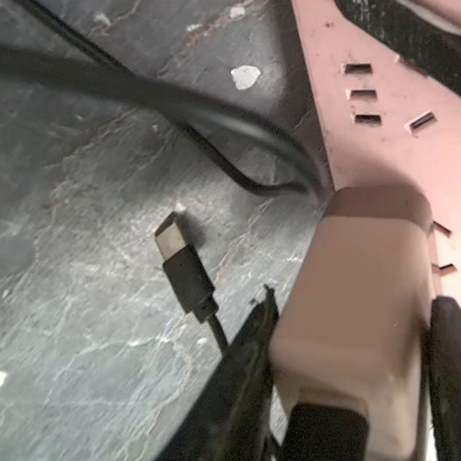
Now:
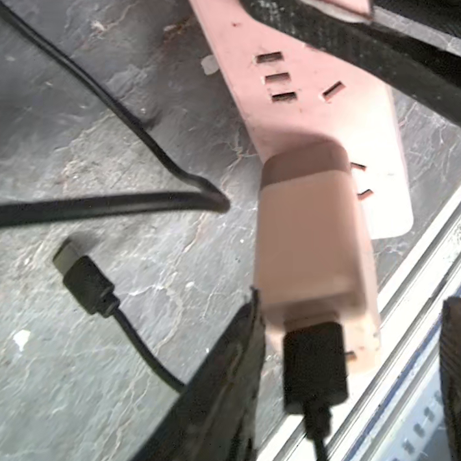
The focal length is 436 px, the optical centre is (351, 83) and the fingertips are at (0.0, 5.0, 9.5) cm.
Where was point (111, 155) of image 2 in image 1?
[112, 179]
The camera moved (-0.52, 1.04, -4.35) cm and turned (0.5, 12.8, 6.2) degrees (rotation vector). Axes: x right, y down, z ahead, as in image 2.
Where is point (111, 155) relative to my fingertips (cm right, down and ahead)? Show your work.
Same point in image 1: (112, 179)
Lens distortion: small
With the camera's turn undone = (112, 179) rotated by (-0.5, -12.8, -6.2) degrees = (-21, 235)
Parallax in x = -21 − 111 = -132 px
Pixels from centre = -21 − 351 = -372 px
Depth = (focal length × move right − pixels from centre × move ahead) / parallax = (436 × (-0.52) − (-372) × (-4.35)) / (-132) = (-226.72 − 1618.2) / (-132) = -1844.92 / (-132) = 14.0 cm
Right of the camera = (x − centre x) × depth / focal length = (111 − 351) × 14.0 / 436 = -7.7 cm
Down from the camera = (y − centre y) × depth / focal length = (155 − 83) × 14.0 / 436 = 2.3 cm
Offset = (right, down, depth) − fingertips = (-7.7, 2.3, 14.0) − (0.0, 5.0, 9.5) = (-7.7, -2.7, 4.5) cm
Between the fingers? no
